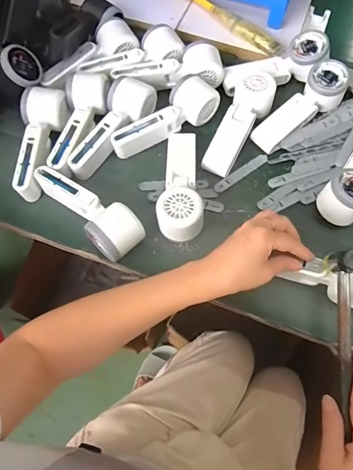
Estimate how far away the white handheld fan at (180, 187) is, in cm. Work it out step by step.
Edge pixels: (180, 133), (179, 242)
Actual size ≈ 14.4 cm
Apparent size = √((180 − 179)² + (242 − 133)²) = 109 px
Focal length ≈ 380 px
Distance = focal length × actual size / apparent size = 380 × 14.4 / 109 = 50.2 cm
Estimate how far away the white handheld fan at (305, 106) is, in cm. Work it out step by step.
Edge pixels: (344, 65), (263, 151)
Actual size ≈ 17.3 cm
Apparent size = √((344 − 263)² + (151 − 65)²) = 118 px
Distance = focal length × actual size / apparent size = 380 × 17.3 / 118 = 55.7 cm
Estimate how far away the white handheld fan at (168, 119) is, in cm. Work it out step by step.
Edge pixels: (120, 158), (212, 88)
Actual size ≈ 16.7 cm
Apparent size = √((212 − 120)² + (158 − 88)²) = 116 px
Distance = focal length × actual size / apparent size = 380 × 16.7 / 116 = 54.7 cm
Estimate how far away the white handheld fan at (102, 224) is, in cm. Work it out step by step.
Edge pixels: (41, 165), (125, 254)
Actual size ≈ 15.9 cm
Apparent size = √((125 − 41)² + (254 − 165)²) = 122 px
Distance = focal length × actual size / apparent size = 380 × 15.9 / 122 = 49.5 cm
